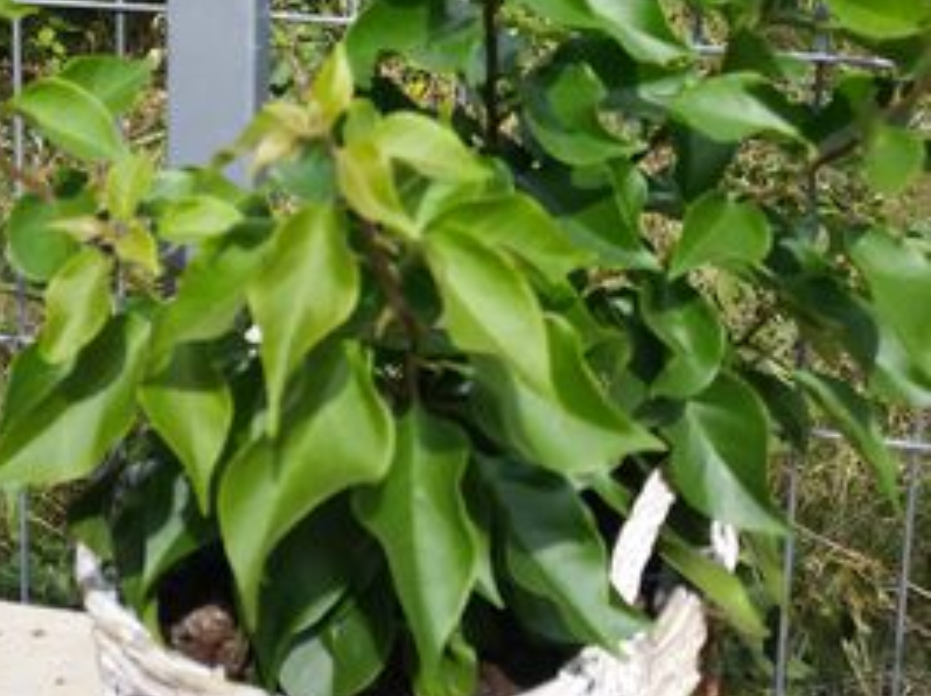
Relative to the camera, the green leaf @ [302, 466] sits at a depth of 85 cm.
